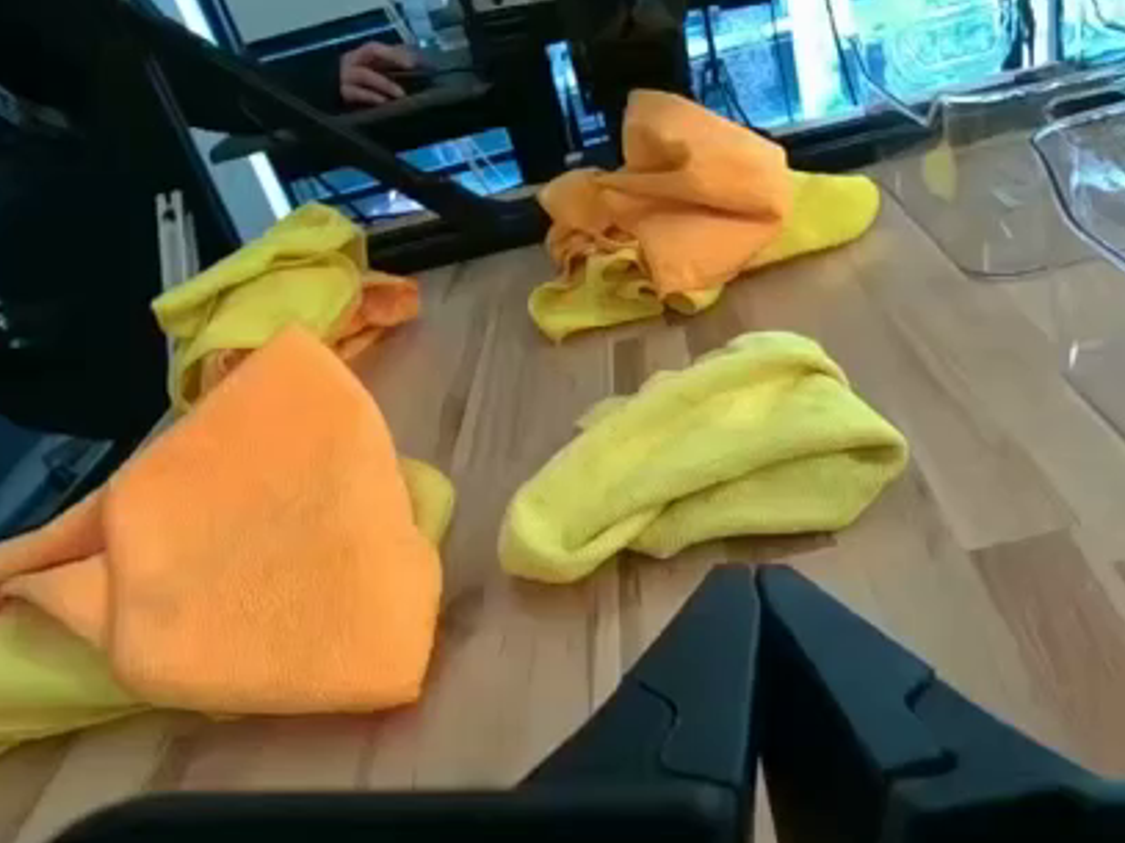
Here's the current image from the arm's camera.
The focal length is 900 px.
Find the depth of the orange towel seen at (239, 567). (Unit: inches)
roughly 13.6 inches
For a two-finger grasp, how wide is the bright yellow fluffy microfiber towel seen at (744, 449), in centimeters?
roughly 6.9 centimeters
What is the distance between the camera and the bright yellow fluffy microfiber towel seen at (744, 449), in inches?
roughly 13.8 inches
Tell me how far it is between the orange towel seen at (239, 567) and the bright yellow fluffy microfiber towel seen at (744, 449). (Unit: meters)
roughly 0.201 meters
